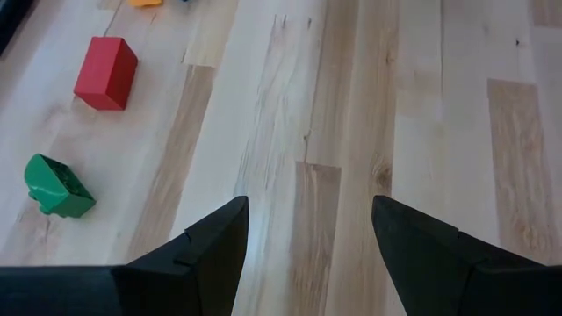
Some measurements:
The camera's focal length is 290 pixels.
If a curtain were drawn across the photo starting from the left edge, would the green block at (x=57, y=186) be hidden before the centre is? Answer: yes
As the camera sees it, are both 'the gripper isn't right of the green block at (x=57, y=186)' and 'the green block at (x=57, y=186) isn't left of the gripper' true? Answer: no
